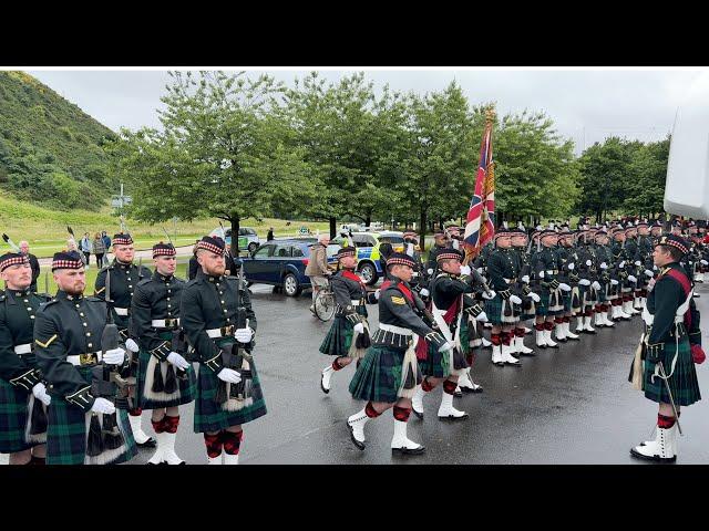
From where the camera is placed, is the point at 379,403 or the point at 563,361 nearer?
the point at 379,403

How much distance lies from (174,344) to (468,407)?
387 cm

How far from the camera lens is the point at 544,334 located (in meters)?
10.9

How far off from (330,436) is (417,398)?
138cm

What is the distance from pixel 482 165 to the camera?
33.8ft

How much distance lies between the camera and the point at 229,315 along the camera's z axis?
201 inches

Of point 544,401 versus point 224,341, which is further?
point 544,401

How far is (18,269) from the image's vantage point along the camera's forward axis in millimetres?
4855

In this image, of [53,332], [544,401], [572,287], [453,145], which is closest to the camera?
[53,332]

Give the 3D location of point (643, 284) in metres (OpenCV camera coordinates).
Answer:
(7.06, 0.47, 14.07)

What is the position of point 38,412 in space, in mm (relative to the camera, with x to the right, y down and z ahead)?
(-2615, 1214, 4754)

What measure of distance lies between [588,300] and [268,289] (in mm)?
10624

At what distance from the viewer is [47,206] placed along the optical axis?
46594 millimetres

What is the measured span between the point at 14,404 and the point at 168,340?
4.81ft

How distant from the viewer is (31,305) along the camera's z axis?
4.85 m

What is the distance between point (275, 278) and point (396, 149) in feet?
33.1

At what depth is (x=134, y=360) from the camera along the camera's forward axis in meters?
6.00

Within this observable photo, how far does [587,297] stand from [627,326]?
181 cm

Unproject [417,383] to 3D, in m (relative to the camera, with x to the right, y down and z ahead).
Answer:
(0.64, 1.20, 5.84)

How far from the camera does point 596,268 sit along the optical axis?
12203 mm

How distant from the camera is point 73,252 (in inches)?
188

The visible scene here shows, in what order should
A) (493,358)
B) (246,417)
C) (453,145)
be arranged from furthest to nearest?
(453,145), (493,358), (246,417)

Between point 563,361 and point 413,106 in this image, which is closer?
point 563,361
